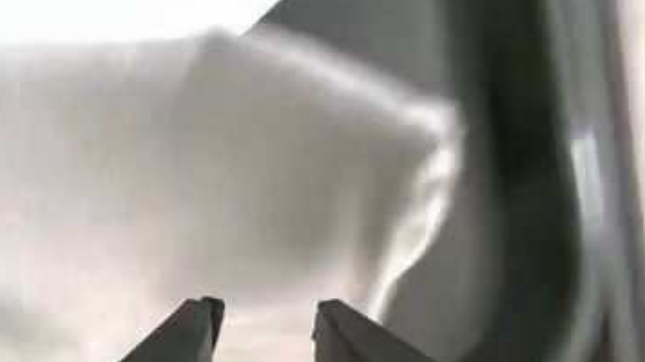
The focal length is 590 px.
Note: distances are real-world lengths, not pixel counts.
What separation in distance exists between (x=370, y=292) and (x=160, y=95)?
87mm

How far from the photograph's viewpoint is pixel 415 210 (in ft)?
0.641

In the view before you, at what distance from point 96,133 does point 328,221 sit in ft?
0.243

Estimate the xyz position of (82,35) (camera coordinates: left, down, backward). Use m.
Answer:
(0.066, -0.040, -0.157)

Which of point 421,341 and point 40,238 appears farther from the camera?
point 421,341

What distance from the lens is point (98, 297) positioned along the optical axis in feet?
0.494

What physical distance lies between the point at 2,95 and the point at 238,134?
0.066 metres

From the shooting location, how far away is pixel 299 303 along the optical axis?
174 mm

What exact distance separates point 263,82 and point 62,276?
82 mm

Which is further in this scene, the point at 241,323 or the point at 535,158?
the point at 535,158

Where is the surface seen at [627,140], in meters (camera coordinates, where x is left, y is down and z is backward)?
(-0.095, -0.012, -0.207)

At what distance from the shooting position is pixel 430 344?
0.639ft

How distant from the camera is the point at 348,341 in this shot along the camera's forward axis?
0.286 feet

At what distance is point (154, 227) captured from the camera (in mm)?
161

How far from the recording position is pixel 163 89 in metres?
0.166

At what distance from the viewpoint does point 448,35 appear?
0.208 metres

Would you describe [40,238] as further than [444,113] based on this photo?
No

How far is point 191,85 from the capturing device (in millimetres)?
170

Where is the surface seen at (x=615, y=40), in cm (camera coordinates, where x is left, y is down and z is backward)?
(-9.0, -4.3, -20.8)

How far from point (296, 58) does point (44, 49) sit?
0.074 meters

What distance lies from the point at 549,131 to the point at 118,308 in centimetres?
14.2
